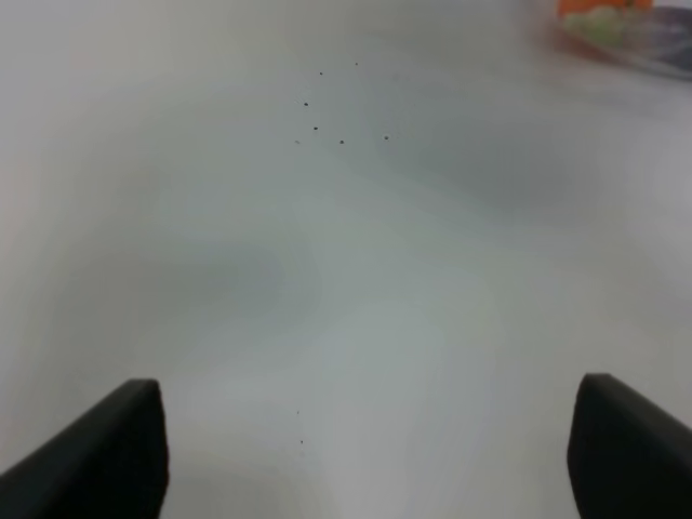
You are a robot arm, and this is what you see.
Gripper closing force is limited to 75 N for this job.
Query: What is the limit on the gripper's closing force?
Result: 75 N
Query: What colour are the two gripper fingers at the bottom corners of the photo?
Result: The two gripper fingers are black.
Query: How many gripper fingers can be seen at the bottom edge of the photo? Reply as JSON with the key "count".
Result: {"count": 2}
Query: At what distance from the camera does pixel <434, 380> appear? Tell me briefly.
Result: Looks like 392 millimetres.
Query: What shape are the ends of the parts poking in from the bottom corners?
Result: Their ends are blunt and rounded.
